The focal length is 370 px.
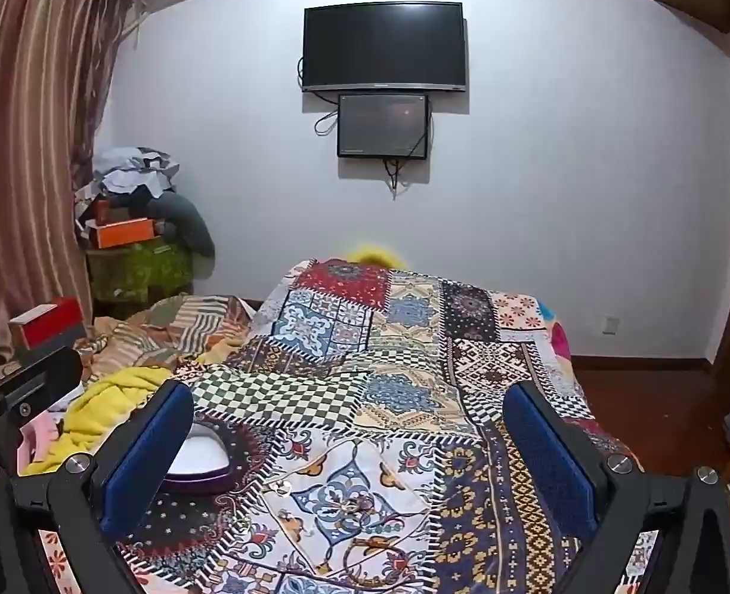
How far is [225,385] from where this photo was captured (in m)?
0.524

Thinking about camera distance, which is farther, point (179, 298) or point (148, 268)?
point (148, 268)

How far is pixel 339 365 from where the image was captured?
70.0 centimetres

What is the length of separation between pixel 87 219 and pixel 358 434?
1.819 metres

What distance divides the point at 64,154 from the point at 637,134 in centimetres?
290.3

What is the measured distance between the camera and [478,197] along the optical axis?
1.544 metres

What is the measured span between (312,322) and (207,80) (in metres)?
1.566

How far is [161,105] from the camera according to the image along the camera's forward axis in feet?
5.419

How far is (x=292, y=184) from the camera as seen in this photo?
66.22 inches

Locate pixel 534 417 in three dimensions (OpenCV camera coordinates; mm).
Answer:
(48, 34, 93)

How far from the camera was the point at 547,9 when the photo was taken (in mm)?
1166

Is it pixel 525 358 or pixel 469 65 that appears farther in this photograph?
pixel 469 65

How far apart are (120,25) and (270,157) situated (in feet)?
4.869

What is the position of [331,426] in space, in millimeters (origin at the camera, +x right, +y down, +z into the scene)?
(-41, 165, 450)

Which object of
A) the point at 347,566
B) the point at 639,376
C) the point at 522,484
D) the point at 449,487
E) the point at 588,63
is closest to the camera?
the point at 347,566

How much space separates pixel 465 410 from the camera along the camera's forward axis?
0.582 meters

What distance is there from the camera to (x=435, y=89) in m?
1.366

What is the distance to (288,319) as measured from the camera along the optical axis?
2.668ft

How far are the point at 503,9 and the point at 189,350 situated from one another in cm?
189.8

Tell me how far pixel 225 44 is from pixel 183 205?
897 mm

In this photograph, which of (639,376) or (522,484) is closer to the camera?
(522,484)

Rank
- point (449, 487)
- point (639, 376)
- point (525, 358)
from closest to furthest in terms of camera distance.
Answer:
point (449, 487), point (525, 358), point (639, 376)

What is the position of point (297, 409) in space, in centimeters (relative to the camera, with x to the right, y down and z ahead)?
(-8.9, 15.3, 47.6)
